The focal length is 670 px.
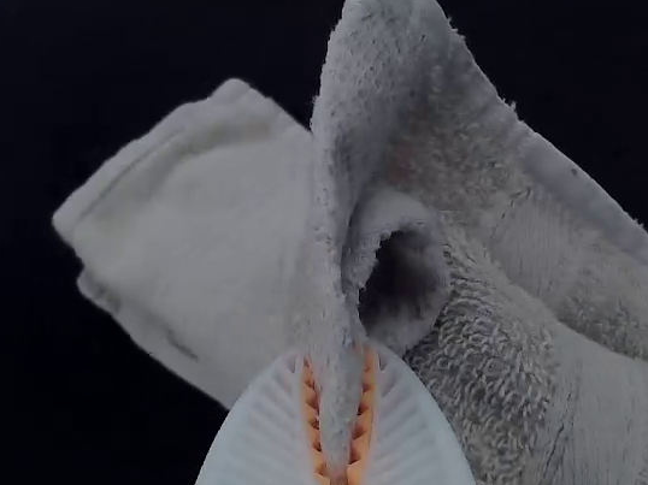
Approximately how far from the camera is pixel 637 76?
0.25 m

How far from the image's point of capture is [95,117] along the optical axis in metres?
0.35

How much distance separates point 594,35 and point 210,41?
0.665 ft

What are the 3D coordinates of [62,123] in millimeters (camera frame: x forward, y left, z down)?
(356, 154, -70)

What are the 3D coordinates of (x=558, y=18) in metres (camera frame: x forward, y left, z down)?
(0.280, -0.111, -0.107)

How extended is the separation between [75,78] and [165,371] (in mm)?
213

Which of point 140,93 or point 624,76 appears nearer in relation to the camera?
point 624,76

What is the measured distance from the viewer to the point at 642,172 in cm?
22.9

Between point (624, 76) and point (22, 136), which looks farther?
point (22, 136)

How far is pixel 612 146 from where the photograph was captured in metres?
0.24

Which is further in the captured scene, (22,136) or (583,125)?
(22,136)

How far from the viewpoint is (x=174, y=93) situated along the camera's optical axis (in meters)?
0.33

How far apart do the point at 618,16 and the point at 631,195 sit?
10.2cm

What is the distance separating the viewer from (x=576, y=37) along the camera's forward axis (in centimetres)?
27.1

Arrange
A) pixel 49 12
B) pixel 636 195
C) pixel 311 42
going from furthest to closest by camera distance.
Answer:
pixel 49 12
pixel 311 42
pixel 636 195

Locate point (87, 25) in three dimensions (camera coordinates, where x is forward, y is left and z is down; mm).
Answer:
(401, 161, -148)

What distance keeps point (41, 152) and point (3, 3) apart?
226mm

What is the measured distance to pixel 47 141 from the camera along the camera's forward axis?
359 mm

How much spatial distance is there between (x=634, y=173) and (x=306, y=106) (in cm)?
15.1

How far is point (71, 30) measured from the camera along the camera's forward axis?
1.330 ft

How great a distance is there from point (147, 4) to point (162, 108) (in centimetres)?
10.3

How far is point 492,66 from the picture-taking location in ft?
0.91

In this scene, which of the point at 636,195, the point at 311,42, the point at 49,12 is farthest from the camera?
the point at 49,12
